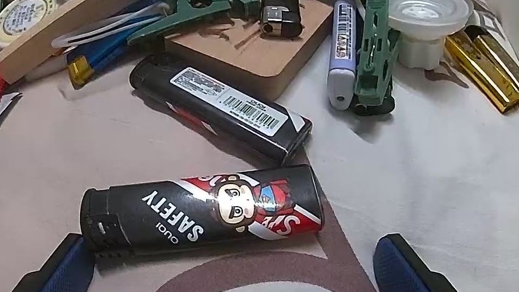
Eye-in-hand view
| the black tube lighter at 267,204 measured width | 2.2cm |
